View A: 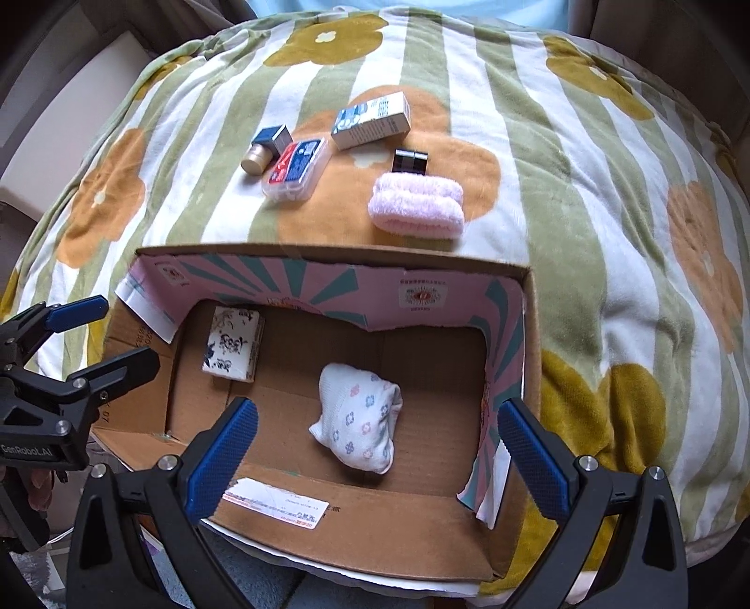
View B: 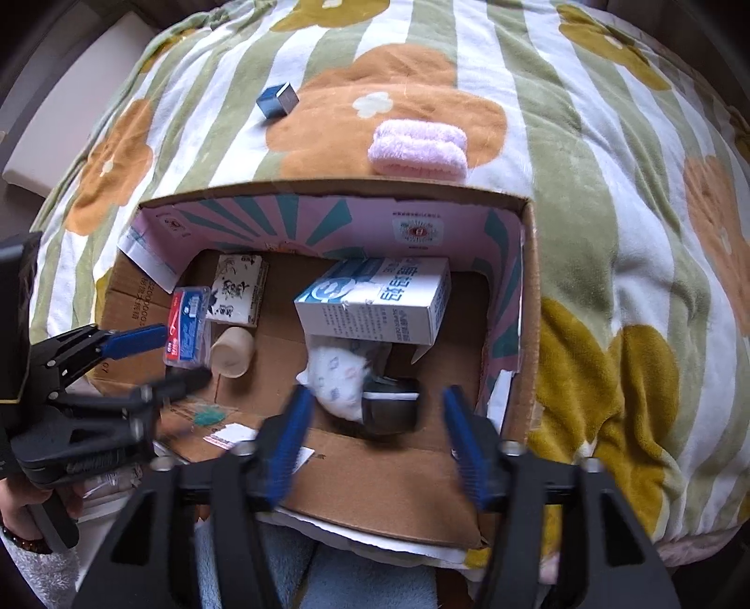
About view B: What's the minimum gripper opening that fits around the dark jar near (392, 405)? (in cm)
3.3
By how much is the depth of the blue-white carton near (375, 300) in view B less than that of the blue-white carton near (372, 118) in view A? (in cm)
9.6
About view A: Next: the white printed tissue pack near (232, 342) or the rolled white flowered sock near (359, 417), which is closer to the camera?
rolled white flowered sock
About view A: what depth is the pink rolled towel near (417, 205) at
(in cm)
21.3
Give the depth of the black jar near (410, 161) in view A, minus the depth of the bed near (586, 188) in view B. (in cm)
6.3
